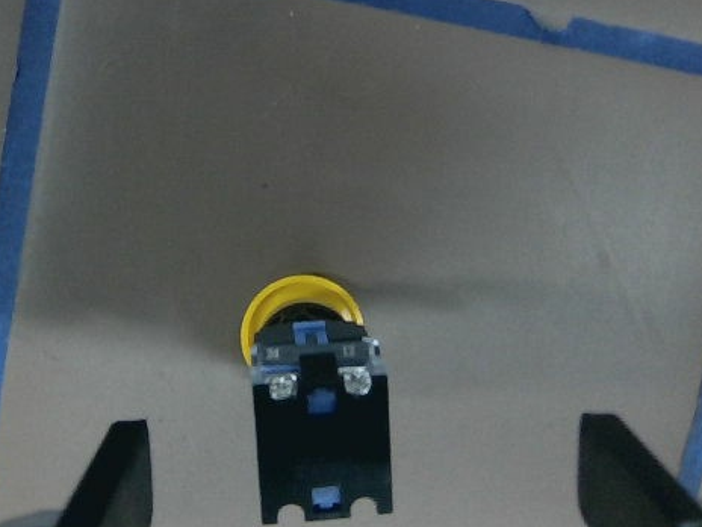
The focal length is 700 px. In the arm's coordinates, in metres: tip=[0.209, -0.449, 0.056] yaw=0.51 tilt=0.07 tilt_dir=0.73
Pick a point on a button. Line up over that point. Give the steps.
Button: pixel (316, 421)
Spot straight below the gripper: (359, 431)
Gap right in the picture ≈ -0.010 m
Gap up in the picture ≈ 0.006 m
Picture right, in the arm's axes = (cos(yaw), sin(yaw)) = (cos(0.51), sin(0.51)) = (0.873, 0.488)
Picture up, in the arm's axes = (-sin(yaw), cos(yaw)) = (-0.488, 0.873)
Move = gap right × picture right + gap up × picture up = -0.010 × (0.873, 0.488) + 0.006 × (-0.488, 0.873) = (-0.012, 0.000) m
New position = tip + move = (0.209, -0.449) + (-0.012, 0.000) = (0.197, -0.449) m
Length of the move = √((-0.012)² + 0.000²) = 0.012 m
Lined up before the move (within 0.02 m)? 0.012 < 0.02, so yes
